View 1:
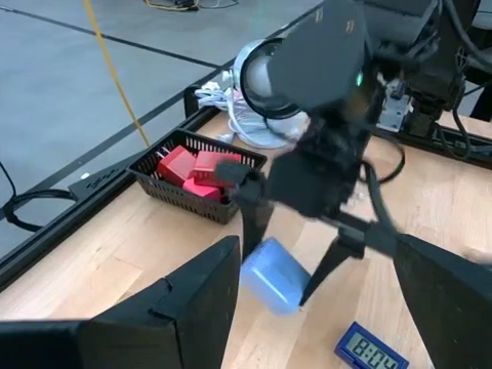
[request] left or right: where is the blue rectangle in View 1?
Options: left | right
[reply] right
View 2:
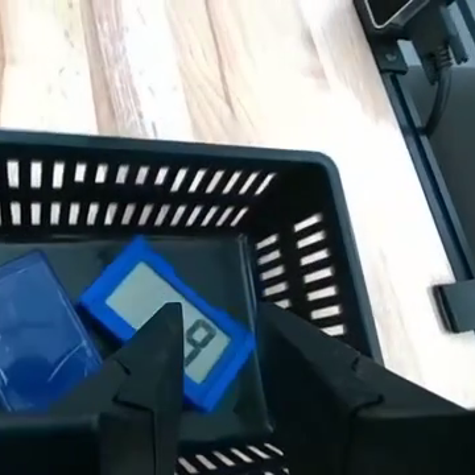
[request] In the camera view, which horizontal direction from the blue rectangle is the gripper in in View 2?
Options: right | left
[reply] right
